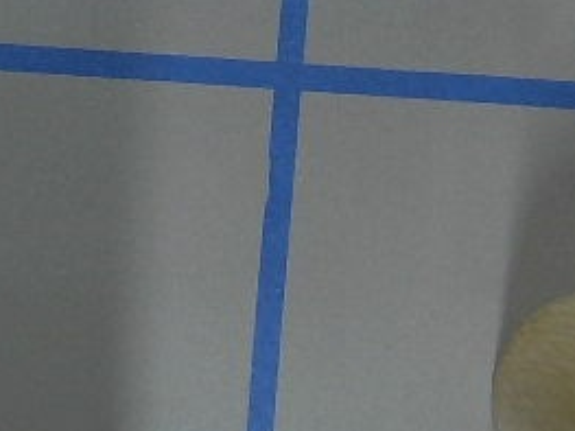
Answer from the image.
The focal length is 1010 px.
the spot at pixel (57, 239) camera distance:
36.8 centimeters.
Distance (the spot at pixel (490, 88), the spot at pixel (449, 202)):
4.4 centimeters.
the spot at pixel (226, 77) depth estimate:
36.8 centimeters.
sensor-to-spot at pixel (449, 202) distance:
37.3 centimeters.
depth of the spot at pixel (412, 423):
37.5 centimeters.
